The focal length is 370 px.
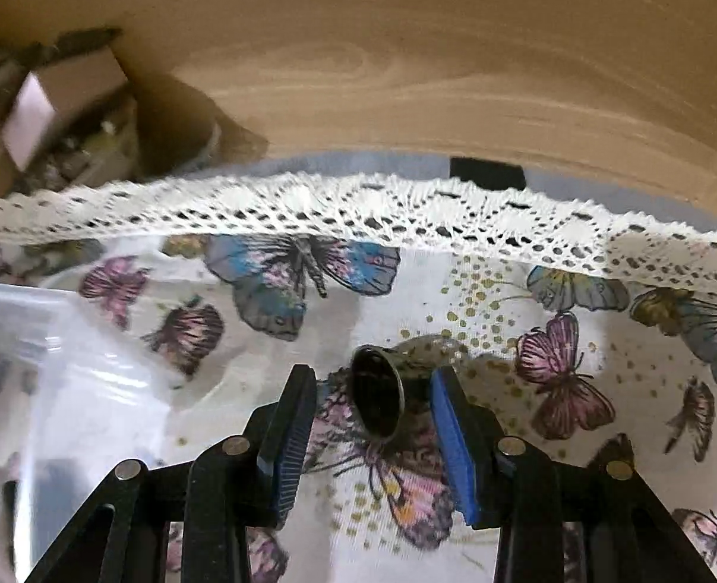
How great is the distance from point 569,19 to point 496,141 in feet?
0.305

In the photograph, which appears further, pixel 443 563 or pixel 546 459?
pixel 443 563

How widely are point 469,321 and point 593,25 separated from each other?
6.59 inches

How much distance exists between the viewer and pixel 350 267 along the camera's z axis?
161 millimetres

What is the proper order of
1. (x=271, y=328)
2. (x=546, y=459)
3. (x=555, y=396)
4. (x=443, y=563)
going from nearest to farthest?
(x=546, y=459), (x=443, y=563), (x=555, y=396), (x=271, y=328)

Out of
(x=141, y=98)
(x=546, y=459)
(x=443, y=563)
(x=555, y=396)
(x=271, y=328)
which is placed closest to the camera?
(x=546, y=459)

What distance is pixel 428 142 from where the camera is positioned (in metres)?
0.216

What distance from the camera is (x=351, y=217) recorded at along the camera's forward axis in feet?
0.540

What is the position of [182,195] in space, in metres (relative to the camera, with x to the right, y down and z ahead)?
(-0.086, -0.047, 0.161)

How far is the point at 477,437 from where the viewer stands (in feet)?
0.265

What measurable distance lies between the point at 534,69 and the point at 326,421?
0.202m

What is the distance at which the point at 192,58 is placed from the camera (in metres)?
0.178

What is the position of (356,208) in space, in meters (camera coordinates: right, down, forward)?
(-0.001, -0.037, 0.163)

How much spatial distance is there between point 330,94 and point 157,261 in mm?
136

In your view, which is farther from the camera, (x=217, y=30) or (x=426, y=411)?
(x=217, y=30)

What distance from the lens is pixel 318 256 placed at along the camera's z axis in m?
0.162

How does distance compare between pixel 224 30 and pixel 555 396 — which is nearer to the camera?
pixel 555 396

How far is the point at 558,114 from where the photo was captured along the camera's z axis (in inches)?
6.91

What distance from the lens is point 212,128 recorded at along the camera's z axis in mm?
223

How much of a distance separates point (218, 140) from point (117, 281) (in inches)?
4.27

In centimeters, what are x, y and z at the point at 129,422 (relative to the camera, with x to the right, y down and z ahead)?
(-10.3, 5.9, 13.4)

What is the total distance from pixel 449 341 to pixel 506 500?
8.3 cm

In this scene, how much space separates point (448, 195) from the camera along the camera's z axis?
154 millimetres
